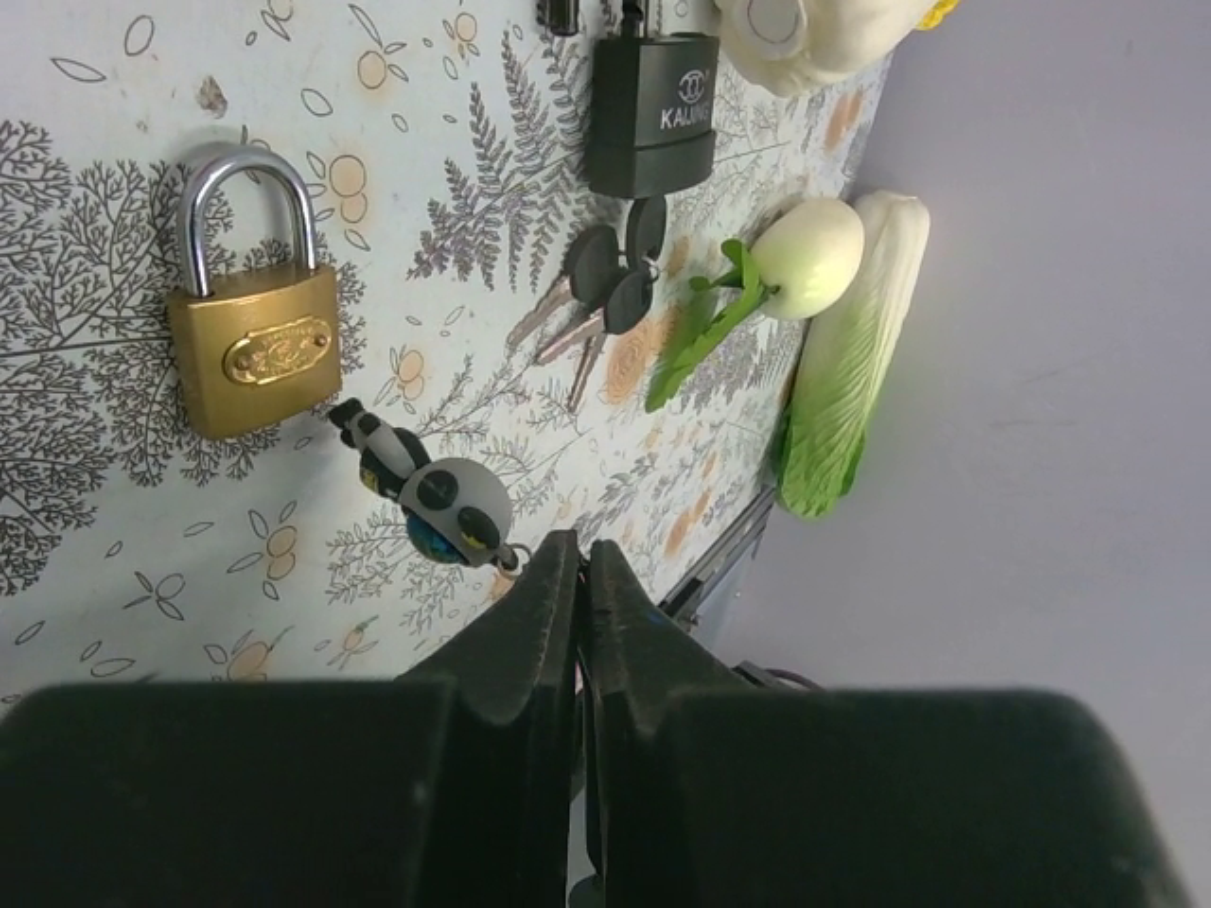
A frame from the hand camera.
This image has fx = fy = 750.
How do the black padlock at [649, 150] and the panda keychain at [456, 502] compare, which is closer to the camera?
Answer: The panda keychain
the brass padlock at [254, 331], width
Answer: 3.4cm
Along its longest axis, how long is the brass padlock at [254, 331]?
Answer: 5.8cm
